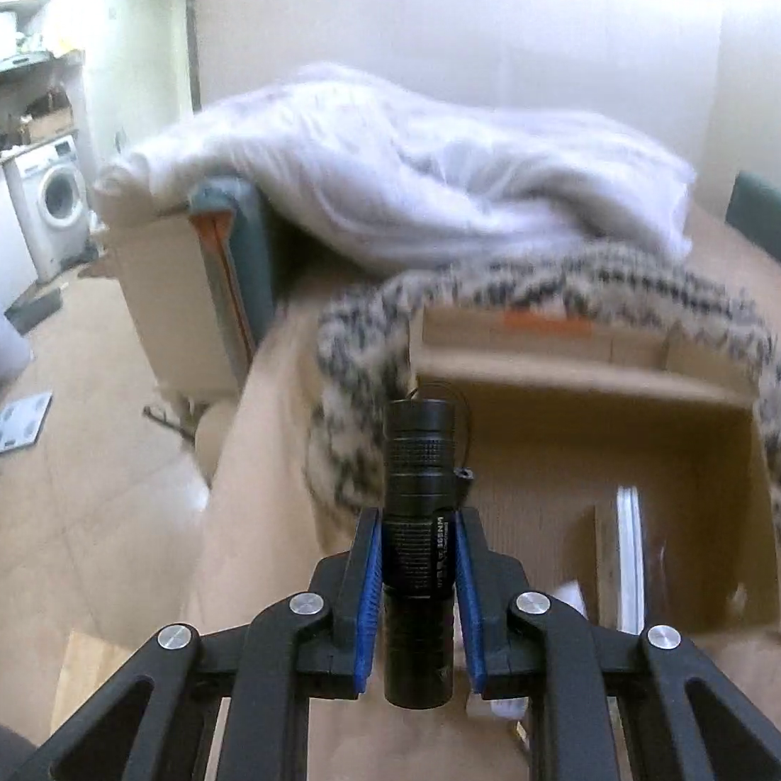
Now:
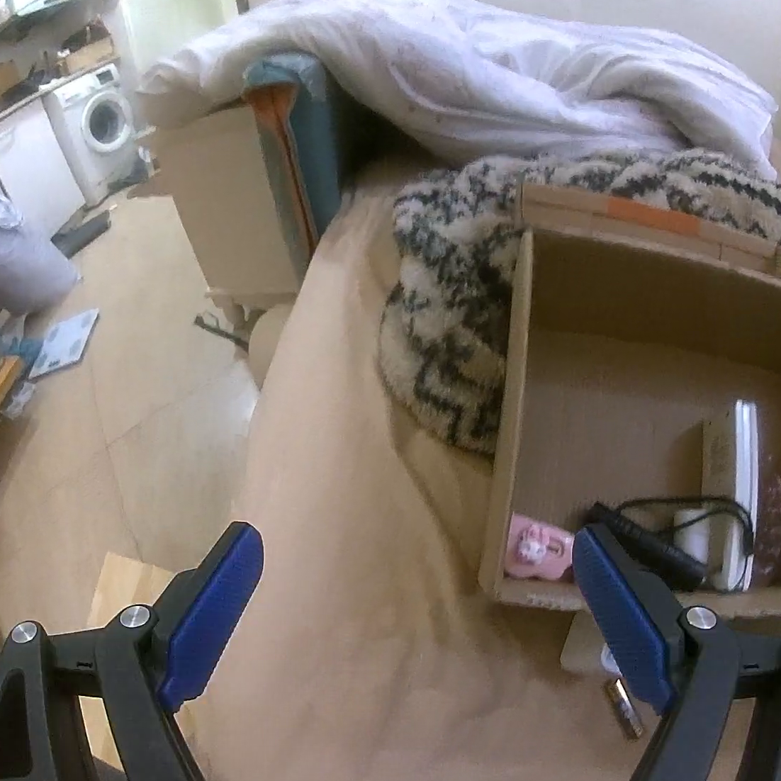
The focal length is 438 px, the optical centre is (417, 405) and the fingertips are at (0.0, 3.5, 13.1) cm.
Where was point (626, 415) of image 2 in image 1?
[520, 510]
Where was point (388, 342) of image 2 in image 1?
[313, 457]
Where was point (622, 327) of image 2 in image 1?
[510, 437]
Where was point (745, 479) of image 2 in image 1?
[629, 555]
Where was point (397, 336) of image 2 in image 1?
[320, 452]
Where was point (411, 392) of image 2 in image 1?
[332, 500]
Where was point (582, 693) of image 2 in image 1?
[488, 735]
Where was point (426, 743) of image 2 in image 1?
[360, 778]
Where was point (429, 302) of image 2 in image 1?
[344, 425]
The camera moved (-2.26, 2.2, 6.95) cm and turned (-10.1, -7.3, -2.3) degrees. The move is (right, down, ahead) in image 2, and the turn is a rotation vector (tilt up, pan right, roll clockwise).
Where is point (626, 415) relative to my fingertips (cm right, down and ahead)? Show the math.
Same point in image 1: (520, 510)
Lens distortion: too large to triangulate
Depth by eye: about 28.2 cm
Right of the camera: about 14.7 cm
Down from the camera: about 0.7 cm
From the fingertips = (right, down, depth) - fingertips = (14.7, 0.7, 28.2) - (0.0, 3.5, 13.1) = (14.7, -2.8, 15.1) cm
Between the fingers? no
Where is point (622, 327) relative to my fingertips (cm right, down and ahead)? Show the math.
Same point in image 1: (510, 437)
Lens distortion: too large to triangulate
Depth by eye: about 28.4 cm
Right of the camera: about 14.6 cm
Down from the camera: about -5.5 cm
From the fingertips = (right, down, depth) - fingertips = (14.6, -5.5, 28.4) - (0.0, 3.5, 13.1) = (14.6, -9.0, 15.3) cm
Between the fingers? no
